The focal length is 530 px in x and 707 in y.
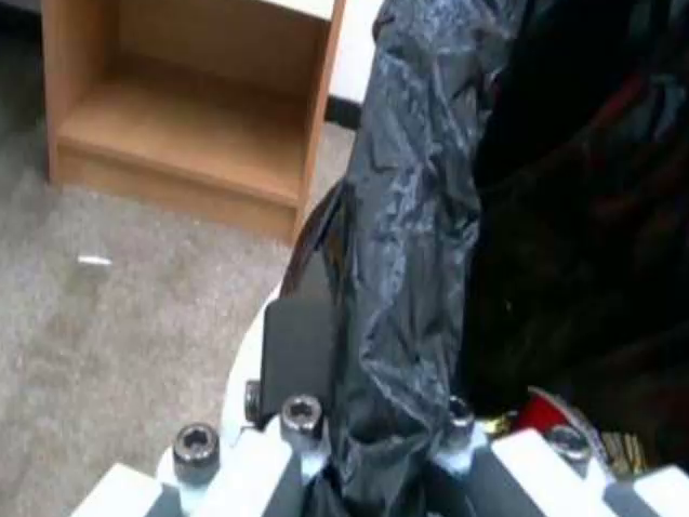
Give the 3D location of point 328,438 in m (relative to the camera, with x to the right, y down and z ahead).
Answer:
(-0.003, 0.025, 0.098)

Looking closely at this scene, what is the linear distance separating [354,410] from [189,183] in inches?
29.18

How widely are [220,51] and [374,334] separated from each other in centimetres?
97.5

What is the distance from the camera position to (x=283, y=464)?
86 millimetres

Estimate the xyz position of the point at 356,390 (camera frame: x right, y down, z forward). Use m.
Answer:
(0.002, 0.017, 0.092)

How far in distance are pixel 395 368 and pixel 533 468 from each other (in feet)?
0.081

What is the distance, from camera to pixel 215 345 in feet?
2.174

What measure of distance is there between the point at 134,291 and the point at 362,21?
0.636m

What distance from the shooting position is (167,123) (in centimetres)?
83.7

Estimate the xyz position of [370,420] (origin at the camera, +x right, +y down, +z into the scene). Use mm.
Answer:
(4, 21, 91)

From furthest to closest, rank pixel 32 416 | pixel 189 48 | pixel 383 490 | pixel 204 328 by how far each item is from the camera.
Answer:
pixel 189 48 → pixel 204 328 → pixel 32 416 → pixel 383 490

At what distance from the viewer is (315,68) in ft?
2.876

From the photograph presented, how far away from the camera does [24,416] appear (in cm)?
51.7

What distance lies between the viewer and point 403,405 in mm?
91

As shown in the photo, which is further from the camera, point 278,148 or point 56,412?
point 278,148

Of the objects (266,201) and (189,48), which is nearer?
(266,201)

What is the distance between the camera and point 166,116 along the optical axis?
2.790 ft

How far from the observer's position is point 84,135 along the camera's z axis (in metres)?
0.750

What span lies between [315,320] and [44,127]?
0.914 m

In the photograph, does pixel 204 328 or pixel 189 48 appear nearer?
pixel 204 328

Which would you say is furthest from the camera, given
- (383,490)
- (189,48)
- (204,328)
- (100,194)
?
(189,48)

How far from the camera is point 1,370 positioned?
1.781 ft

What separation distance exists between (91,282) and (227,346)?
0.192 meters
